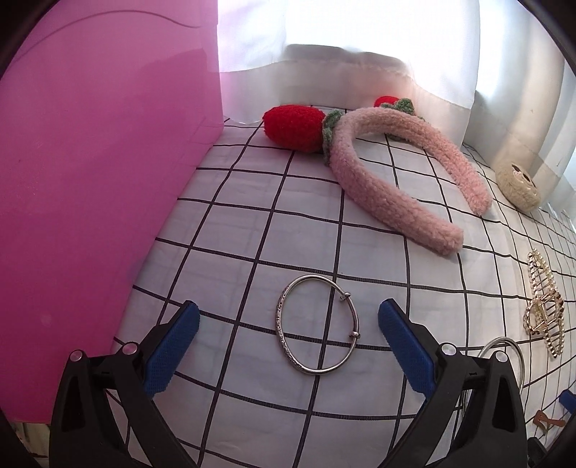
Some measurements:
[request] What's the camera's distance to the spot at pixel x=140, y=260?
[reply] Somewhere near 0.120 metres.
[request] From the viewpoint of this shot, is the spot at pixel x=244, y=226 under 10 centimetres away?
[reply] nope
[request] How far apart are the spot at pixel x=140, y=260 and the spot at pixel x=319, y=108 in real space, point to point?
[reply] Best guess: 0.269 metres.
